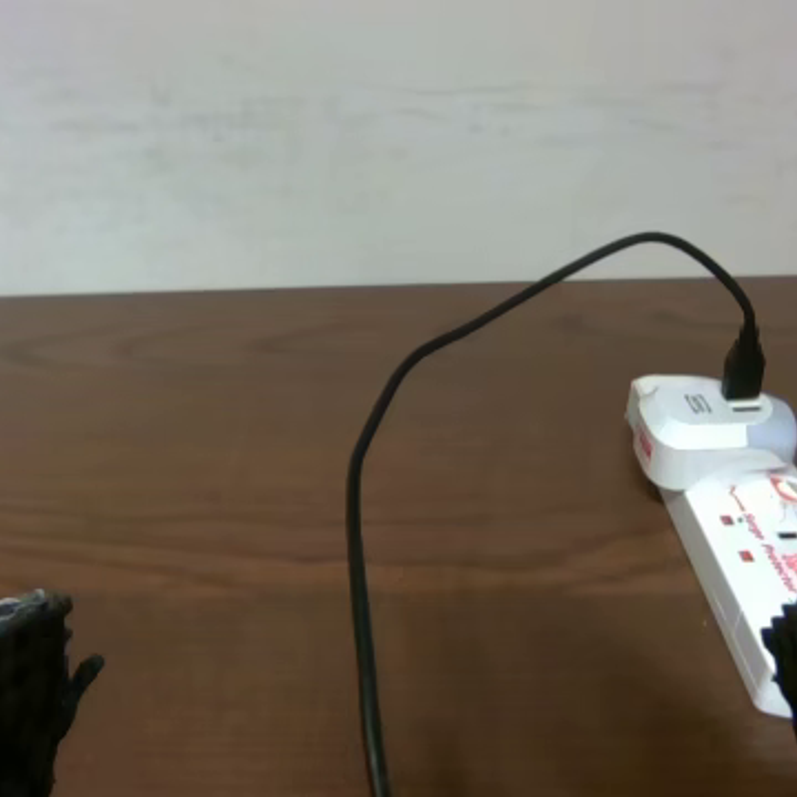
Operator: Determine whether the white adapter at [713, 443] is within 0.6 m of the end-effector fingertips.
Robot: Yes
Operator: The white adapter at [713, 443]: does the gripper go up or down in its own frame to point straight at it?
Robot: Down
